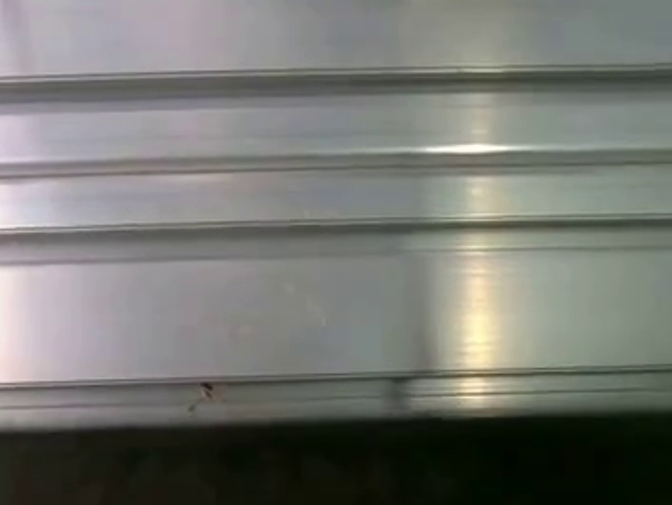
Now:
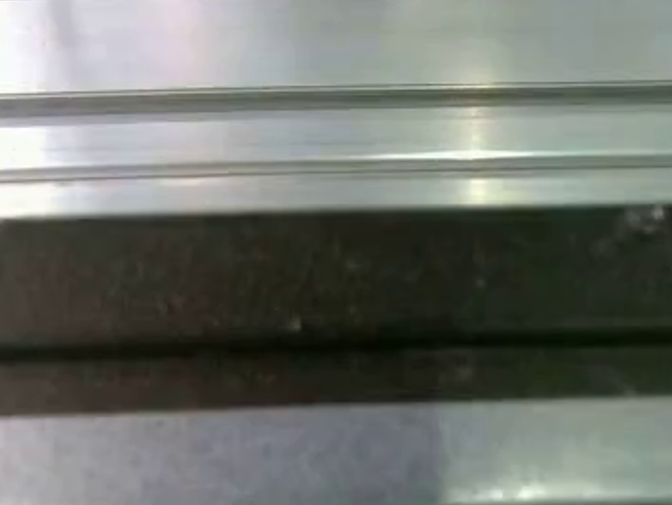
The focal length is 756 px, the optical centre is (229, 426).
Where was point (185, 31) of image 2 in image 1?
[164, 3]
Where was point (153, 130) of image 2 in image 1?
[127, 116]
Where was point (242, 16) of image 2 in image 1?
out of view
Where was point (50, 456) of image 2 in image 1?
out of view
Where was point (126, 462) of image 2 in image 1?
out of view
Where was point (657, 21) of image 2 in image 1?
out of view
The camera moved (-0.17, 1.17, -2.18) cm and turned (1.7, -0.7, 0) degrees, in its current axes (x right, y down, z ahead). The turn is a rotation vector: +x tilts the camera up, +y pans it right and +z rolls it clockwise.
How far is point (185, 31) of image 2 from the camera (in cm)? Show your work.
Match in image 1: (164, 3)
Lens distortion: small
Without the rotation = (164, 3) rotated by (-1.7, 0.7, 0) degrees = (174, 32)
Shift in x = 174 - 185 = -11 px
Pixels from centre = 174 - 229 = -55 px
Depth = (focal length * move right - pixels from centre * move ahead) / shift = (756 * (-0.17) - (-55) * (-2.18)) / (-11) = (-128.52 - 119.9) / (-11) = -248.42 / (-11) = 22.6 cm
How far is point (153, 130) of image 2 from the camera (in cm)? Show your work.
Match in image 1: (127, 116)
Lens distortion: small
Without the rotation = (127, 116) rotated by (-1.7, 0.7, 0) degrees = (138, 142)
Shift in x = 138 - 153 = -15 px
Pixels from centre = 138 - 229 = -91 px
Depth = (focal length * move right - pixels from centre * move ahead) / shift = (756 * (-0.17) - (-91) * (-2.18)) / (-15) = (-128.52 - 198.38) / (-15) = -326.9 / (-15) = 21.8 cm
